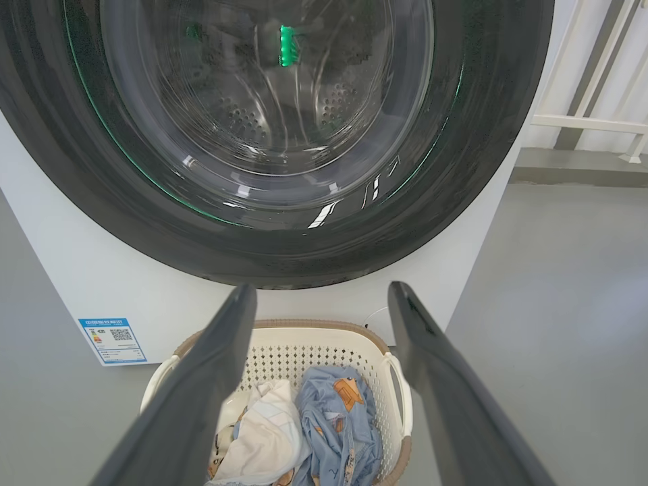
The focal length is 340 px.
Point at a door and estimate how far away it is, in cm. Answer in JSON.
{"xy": [264, 256], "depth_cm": 38.3}
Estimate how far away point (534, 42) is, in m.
0.272
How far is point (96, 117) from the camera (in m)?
0.301
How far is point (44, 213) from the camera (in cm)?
35.6
